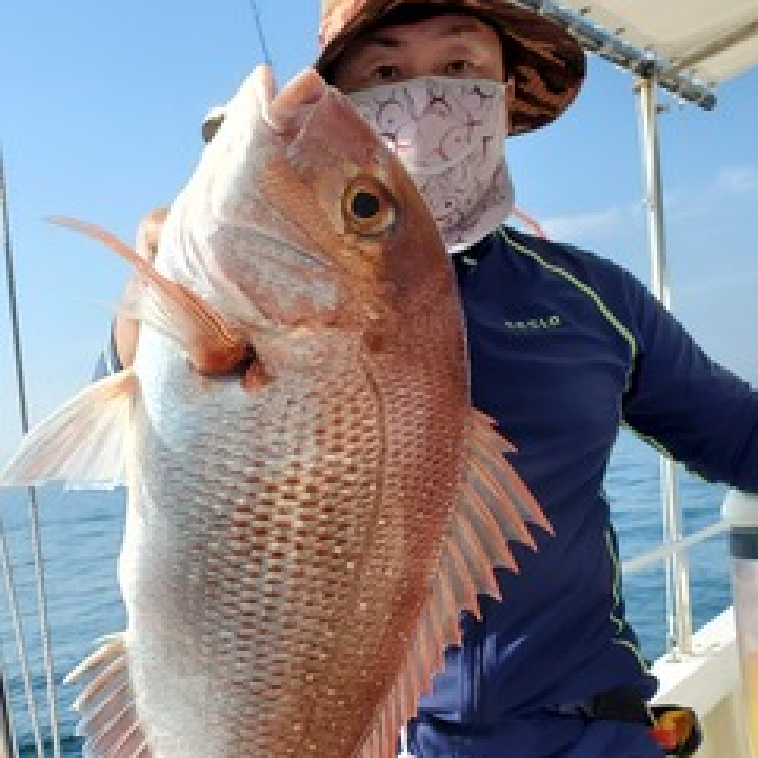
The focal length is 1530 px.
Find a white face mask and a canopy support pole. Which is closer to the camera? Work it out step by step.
White face mask: pixel (446, 146), depth ≈ 160.6 cm
Canopy support pole: pixel (667, 301), depth ≈ 311.3 cm
Comparison: 160.6 < 311.3
Closer: white face mask
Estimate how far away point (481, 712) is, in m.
1.572
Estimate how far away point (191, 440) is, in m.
1.219
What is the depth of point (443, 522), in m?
1.281
